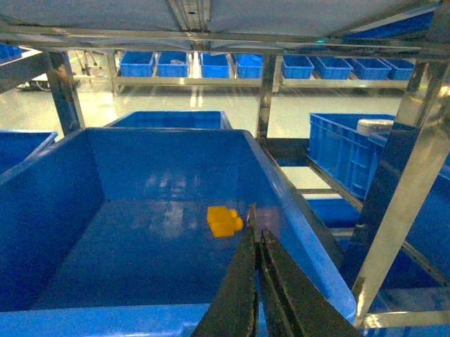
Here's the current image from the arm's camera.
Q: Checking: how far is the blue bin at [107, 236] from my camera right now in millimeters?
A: 527
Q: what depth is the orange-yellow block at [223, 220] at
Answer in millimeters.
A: 536
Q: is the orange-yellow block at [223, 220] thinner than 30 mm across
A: No
